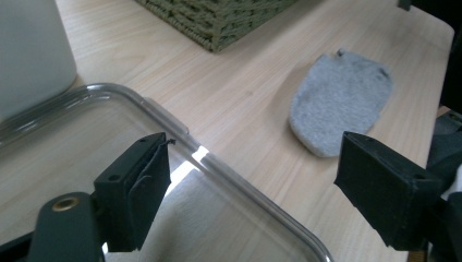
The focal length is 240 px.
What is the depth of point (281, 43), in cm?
25.0
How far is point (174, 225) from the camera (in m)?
0.128
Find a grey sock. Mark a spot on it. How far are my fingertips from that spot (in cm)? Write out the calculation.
Where the fingertips would meet: at (251, 146), depth ≈ 11.4 cm
Grey sock: at (343, 92), depth ≈ 22.1 cm
Forward = object depth − fingertip depth = 22.1 − 11.4 = 10.7 cm
Right of the fingertips ≈ 9.6 cm
Down from the fingertips ≈ -4.4 cm
Straight-line distance = √(forward² + right² + down²) = √(10.7² + 9.6² + (-4.4)²) = 15.0 cm
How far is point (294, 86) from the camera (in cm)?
21.6
